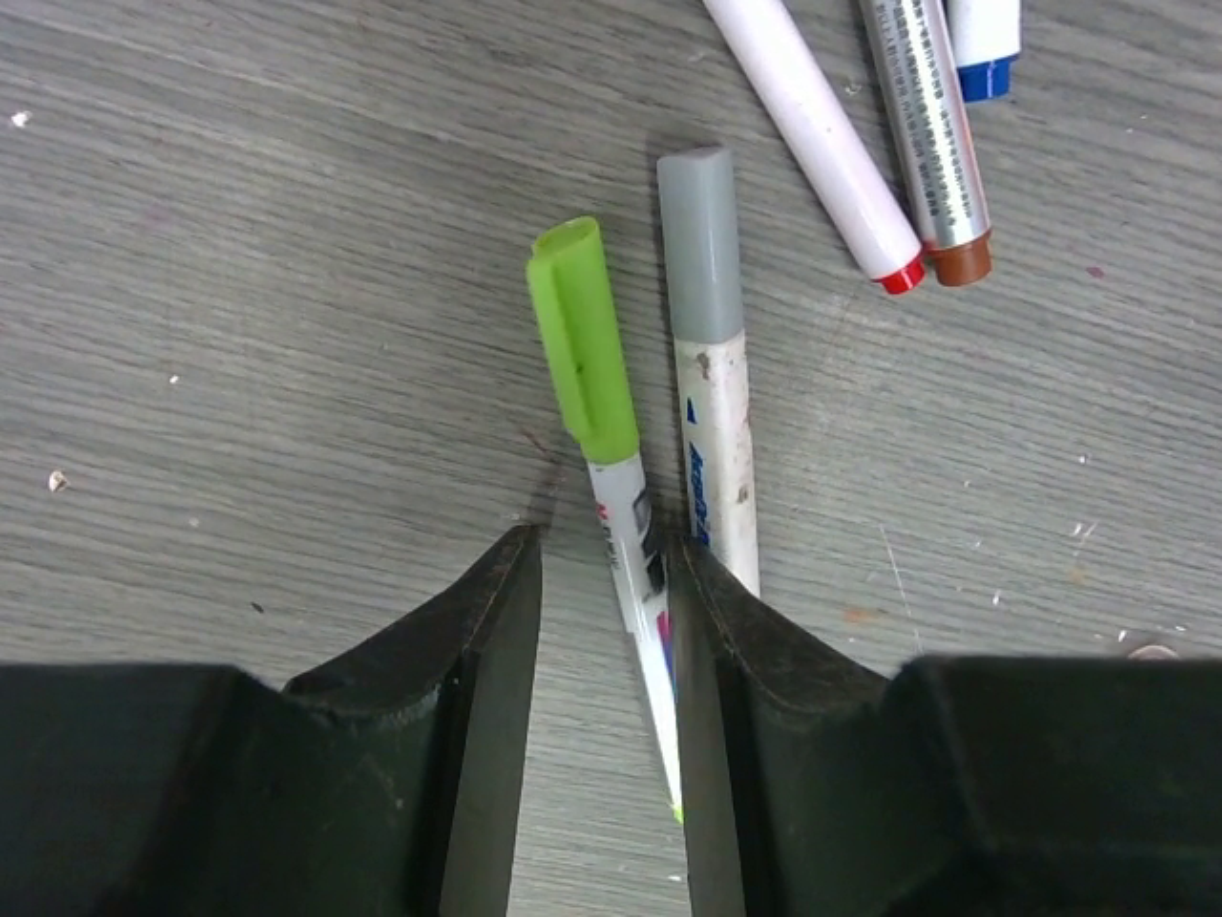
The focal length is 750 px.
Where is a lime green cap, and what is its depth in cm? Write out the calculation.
Location: (566, 272)
Edges: (545, 350), (618, 336)
Apparent size = sqrt((618 - 545)^2 + (350 - 336)^2) = 74 px
True size: about 1.2 cm
Depth = focal length * true size / apparent size = 750 * 1.2 / 74 = 12.2 cm
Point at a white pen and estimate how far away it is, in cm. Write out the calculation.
Location: (697, 176)
Edges: (678, 376), (748, 370)
Apparent size = sqrt((748 - 678)^2 + (376 - 370)^2) = 70 px
True size: about 1.2 cm
Depth = focal length * true size / apparent size = 750 * 1.2 / 70 = 12.9 cm
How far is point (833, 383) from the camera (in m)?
0.142
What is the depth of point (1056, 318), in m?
0.138
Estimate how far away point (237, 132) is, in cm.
11.9
